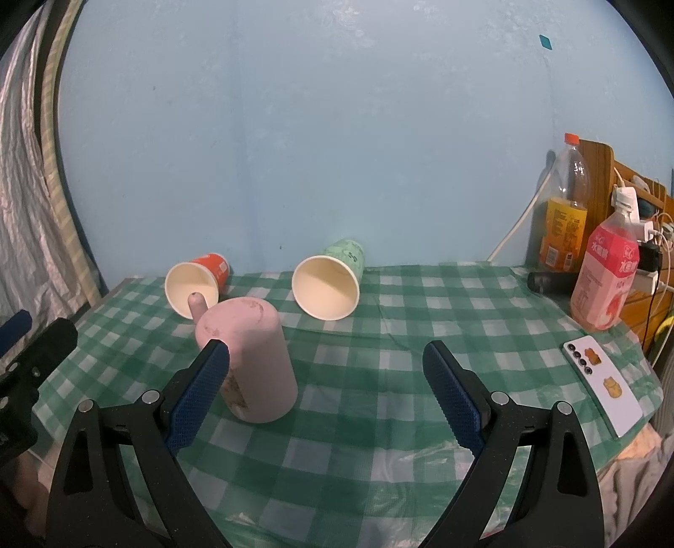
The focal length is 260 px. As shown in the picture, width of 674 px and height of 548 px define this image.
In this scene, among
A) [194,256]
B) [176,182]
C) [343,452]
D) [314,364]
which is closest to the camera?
[343,452]

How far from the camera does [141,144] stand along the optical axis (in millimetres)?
360

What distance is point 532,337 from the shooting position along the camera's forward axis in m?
0.246

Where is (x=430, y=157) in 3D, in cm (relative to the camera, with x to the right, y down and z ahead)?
(16.0, -18.0, 34.9)

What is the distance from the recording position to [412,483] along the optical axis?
0.137 m

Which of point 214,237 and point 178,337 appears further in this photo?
point 214,237

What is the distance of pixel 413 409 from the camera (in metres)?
0.200

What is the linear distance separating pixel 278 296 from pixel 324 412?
0.213 metres

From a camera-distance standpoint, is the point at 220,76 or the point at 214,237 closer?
the point at 220,76

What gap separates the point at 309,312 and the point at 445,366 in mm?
258

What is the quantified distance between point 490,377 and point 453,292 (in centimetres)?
16.6

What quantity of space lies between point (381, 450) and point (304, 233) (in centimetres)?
33.9

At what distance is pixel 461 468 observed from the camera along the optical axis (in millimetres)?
138

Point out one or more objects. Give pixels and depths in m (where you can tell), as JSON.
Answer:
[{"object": "white phone", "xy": [605, 386]}, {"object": "pink mug", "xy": [249, 358], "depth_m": 0.167}, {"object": "green paper cup", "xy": [331, 285], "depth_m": 0.376}, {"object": "red paper cup", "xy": [196, 285], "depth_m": 0.370}]

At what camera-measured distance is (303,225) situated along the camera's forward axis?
0.419 metres

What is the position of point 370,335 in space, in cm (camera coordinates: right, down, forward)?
(5.2, 7.2, 29.8)

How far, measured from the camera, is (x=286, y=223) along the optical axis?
420mm

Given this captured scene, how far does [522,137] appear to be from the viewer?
0.303 m
